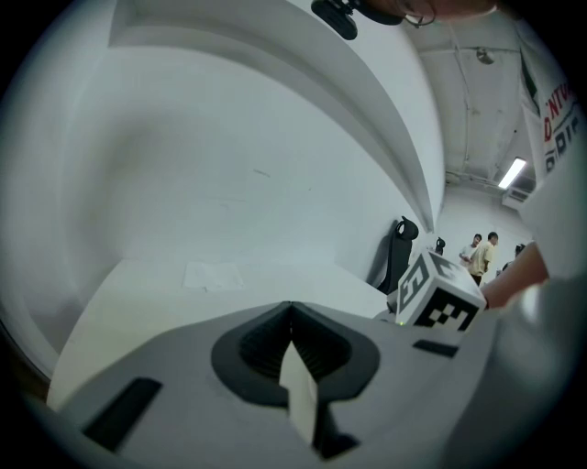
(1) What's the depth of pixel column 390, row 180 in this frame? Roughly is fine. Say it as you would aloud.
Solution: seventy-five centimetres
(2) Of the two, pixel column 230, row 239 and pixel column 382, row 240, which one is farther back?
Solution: pixel column 382, row 240
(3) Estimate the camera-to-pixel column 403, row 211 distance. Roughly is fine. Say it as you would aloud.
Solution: one hundred six centimetres
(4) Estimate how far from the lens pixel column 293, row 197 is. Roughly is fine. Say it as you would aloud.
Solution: forty-three centimetres
